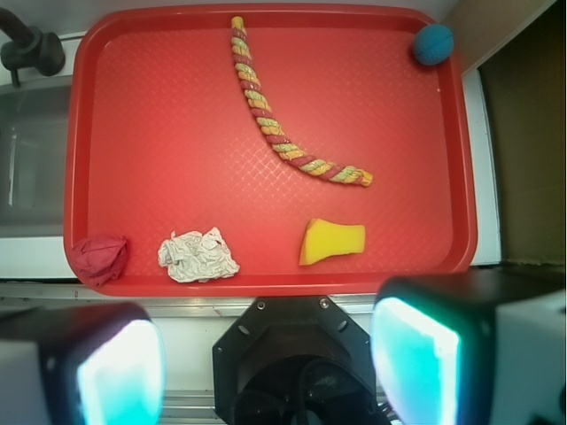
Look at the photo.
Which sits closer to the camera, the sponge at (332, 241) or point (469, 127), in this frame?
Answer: sponge at (332, 241)
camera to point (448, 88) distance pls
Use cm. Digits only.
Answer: 28.9
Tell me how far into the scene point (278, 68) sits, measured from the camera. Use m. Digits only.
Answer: 0.298
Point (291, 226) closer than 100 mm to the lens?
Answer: no
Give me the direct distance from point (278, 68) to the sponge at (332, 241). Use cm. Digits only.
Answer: 18.5
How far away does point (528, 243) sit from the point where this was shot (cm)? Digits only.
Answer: 26.9
